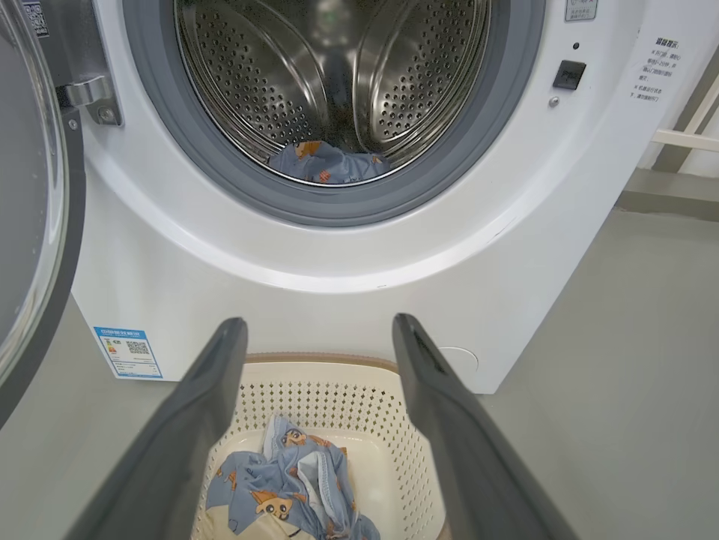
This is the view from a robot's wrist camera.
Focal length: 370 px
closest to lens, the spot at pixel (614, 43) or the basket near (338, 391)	spot at pixel (614, 43)
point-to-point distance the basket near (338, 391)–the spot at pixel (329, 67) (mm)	469
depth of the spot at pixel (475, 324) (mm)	475
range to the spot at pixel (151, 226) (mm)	351
